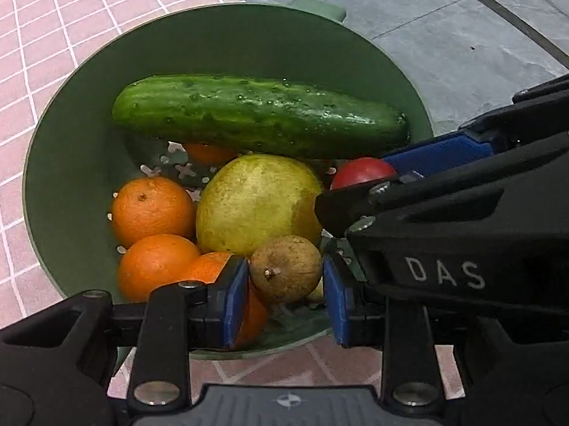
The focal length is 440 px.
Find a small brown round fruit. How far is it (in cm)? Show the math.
Location: (285, 267)
Edges: (281, 236), (293, 304)
Size in the image = √((293 - 281)² + (304 - 236)²) = 69 px
Real size ≈ 2.4 cm
Distance = focal length × real size / size in the image = 440 × 2.4 / 69 = 15.3 cm
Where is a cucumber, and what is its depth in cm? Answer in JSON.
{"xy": [256, 115], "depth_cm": 20.5}
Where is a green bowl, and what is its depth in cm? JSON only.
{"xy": [67, 168], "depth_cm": 20.3}
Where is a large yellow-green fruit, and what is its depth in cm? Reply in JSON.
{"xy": [256, 202], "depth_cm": 19.3}
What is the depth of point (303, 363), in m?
0.204
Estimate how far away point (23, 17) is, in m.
0.375
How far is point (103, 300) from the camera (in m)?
0.090
